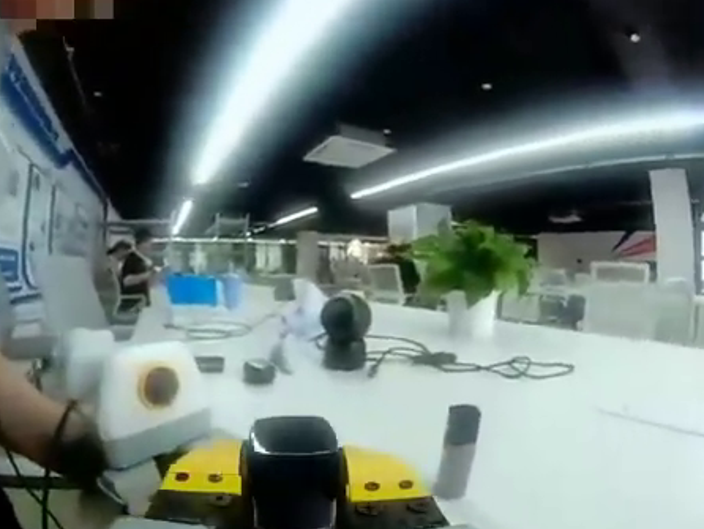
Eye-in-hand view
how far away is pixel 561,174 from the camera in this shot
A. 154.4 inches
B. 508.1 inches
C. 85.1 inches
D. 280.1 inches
A. 154.4 inches
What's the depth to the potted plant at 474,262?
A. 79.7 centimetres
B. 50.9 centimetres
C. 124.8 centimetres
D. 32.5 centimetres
A. 79.7 centimetres
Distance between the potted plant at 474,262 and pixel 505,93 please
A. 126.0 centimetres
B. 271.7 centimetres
B. 271.7 centimetres
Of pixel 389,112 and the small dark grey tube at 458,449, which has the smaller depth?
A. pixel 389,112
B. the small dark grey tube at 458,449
B. the small dark grey tube at 458,449
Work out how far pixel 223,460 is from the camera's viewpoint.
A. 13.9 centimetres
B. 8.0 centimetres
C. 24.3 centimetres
B. 8.0 centimetres
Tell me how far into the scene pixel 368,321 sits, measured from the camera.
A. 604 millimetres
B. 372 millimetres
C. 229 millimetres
A. 604 millimetres
